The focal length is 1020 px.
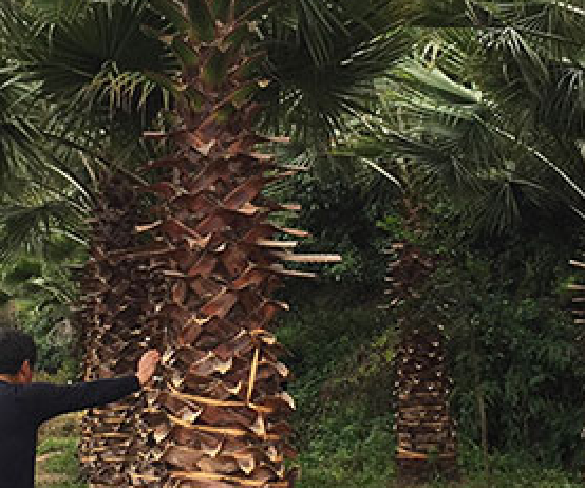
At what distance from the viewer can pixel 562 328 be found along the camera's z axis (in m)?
13.5

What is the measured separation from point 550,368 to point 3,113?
8.52 m

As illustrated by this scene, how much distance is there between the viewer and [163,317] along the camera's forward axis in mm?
4801

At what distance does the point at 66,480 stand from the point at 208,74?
10.3 m

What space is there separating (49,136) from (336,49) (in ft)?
9.06

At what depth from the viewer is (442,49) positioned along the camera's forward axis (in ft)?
32.9

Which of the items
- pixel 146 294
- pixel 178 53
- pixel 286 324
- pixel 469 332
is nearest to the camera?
pixel 178 53

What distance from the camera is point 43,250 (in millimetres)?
17780

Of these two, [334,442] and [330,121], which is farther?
[334,442]

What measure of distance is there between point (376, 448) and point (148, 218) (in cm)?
592

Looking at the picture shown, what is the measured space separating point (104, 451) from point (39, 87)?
393 centimetres

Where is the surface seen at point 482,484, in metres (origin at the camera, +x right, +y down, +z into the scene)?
(2.17, 2.76, 11.85)

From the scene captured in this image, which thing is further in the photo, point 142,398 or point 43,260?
point 43,260

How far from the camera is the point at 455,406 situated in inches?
573

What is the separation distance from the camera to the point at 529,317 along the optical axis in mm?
13708

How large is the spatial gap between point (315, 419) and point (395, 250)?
172 inches

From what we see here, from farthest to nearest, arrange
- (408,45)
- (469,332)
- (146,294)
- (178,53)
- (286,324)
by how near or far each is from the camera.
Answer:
(286,324), (469,332), (146,294), (408,45), (178,53)

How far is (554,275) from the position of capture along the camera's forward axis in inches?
550

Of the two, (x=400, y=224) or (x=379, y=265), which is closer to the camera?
(x=400, y=224)

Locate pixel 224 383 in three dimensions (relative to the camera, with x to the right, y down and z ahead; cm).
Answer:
(-29, 60, 439)

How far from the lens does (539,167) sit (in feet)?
35.0

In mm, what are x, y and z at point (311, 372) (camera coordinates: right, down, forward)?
(303, 2115, 16768)

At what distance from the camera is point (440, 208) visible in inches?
538
